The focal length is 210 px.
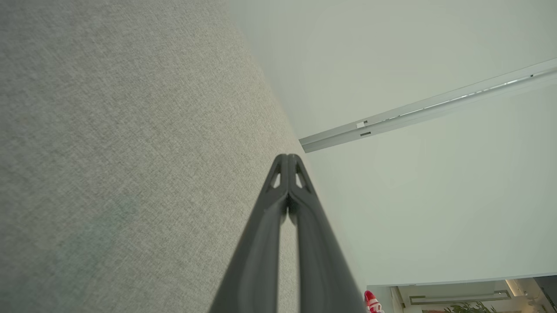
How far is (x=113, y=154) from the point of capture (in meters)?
0.13

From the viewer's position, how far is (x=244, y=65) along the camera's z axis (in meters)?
0.32

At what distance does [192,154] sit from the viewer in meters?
0.18

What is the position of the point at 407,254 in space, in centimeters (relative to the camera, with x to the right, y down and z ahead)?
(62.9, 52.0, 101.9)

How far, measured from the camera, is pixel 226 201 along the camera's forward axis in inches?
7.97

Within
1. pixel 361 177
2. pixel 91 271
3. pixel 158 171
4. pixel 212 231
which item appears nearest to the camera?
pixel 91 271

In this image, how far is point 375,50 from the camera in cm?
59.5

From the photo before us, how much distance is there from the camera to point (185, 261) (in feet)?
0.50

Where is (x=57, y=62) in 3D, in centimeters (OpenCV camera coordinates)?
(-12.6, -4.9, 11.5)

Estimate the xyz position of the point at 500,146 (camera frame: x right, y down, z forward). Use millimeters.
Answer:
(725, -7, 663)

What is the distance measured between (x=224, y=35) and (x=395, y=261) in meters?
1.27

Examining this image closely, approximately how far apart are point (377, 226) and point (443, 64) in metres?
0.71

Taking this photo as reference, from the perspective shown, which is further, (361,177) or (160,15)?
(361,177)

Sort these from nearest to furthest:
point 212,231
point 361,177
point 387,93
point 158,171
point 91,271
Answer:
point 91,271 → point 158,171 → point 212,231 → point 387,93 → point 361,177

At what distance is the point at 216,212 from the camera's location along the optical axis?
188mm

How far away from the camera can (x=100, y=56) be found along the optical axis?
0.14 metres

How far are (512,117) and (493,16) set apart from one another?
304mm

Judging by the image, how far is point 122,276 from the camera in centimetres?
11.8

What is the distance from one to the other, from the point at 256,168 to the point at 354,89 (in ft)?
1.73

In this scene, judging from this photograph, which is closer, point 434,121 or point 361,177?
point 434,121

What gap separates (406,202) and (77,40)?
1.02m

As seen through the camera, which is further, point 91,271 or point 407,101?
point 407,101

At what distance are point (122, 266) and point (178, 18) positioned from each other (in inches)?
8.83
